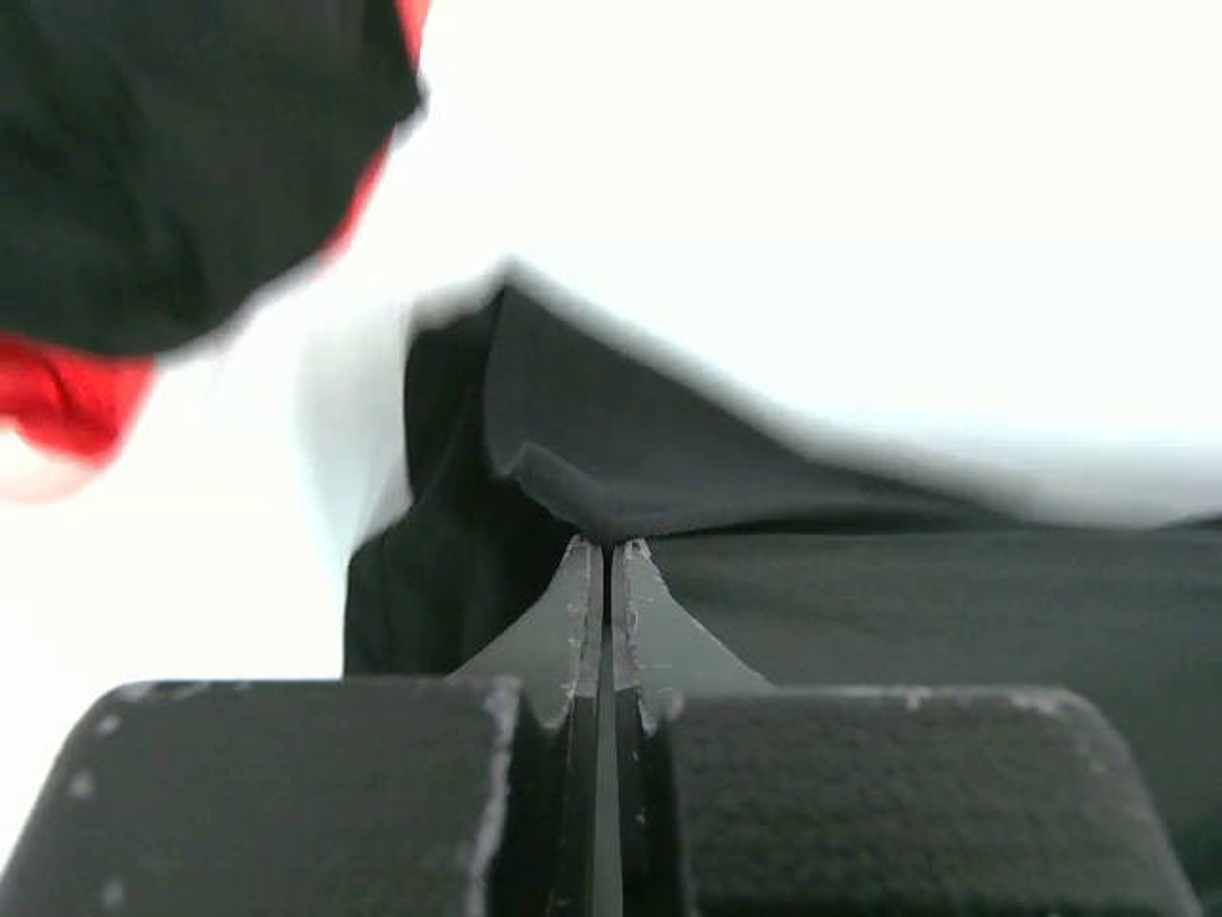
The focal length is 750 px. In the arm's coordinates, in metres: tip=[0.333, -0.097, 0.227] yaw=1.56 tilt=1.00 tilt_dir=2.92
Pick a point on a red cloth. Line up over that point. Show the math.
Red cloth: pixel (73, 402)
Going straight down, the gripper lands at: (478, 540)
Gap right in the picture ≈ -0.151 m
Gap up in the picture ≈ 0.051 m
Picture right, in the arm's axes = (cos(yaw), sin(yaw)) = (cos(1.56), sin(1.56)) = (0.011, 1.000)
Picture up, in the arm's axes = (-sin(yaw), cos(yaw)) = (-1.000, 0.011)
Move = gap right × picture right + gap up × picture up = -0.151 × (0.011, 1.000) + 0.051 × (-1.000, 0.011) = (-0.053, -0.150) m
Target = tip + move = (0.333, -0.097) + (-0.053, -0.150) = (0.280, -0.247) m
Distance to move = √((-0.053)² + (-0.150)²) = 0.159 m
Lined up before moving (within 0.02 m)? 0.159 ≥ 0.02, so no
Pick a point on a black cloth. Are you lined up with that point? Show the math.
Black cloth: pixel (188, 142)
Going straight down, the gripper lands at: (478, 540)
Gap right in the picture ≈ -0.090 m
Gap up in the picture ≈ 0.098 m
Picture right, in the arm's axes = (cos(yaw), sin(yaw)) = (cos(1.56), sin(1.56)) = (0.011, 1.000)
Picture up, in the arm's axes = (-sin(yaw), cos(yaw)) = (-1.000, 0.011)
Move = gap right × picture right + gap up × picture up = -0.090 × (0.011, 1.000) + 0.098 × (-1.000, 0.011) = (-0.099, -0.089) m
Target = tip + move = (0.333, -0.097) + (-0.099, -0.089) = (0.234, -0.186) m
Distance to move = √((-0.099)² + (-0.089)²) = 0.133 m
Lined up (within 0.02 m)? 0.133 ≥ 0.02, so no
